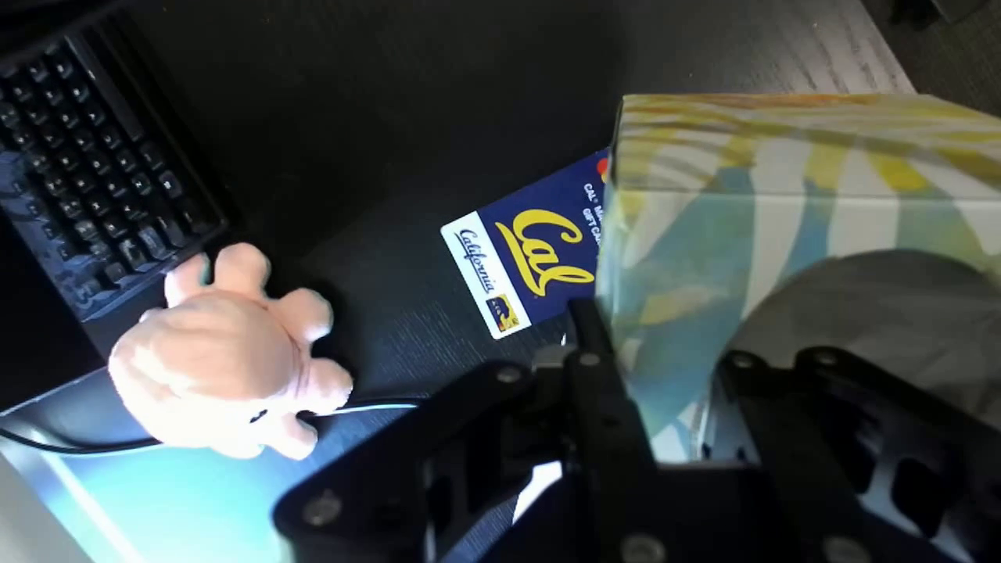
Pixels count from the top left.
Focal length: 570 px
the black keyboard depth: 42.1 centimetres
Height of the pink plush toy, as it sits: 10.3 centimetres
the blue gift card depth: 40.9 centimetres
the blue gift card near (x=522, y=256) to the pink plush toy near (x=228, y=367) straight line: 21.2 centimetres
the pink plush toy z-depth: 38.2 centimetres
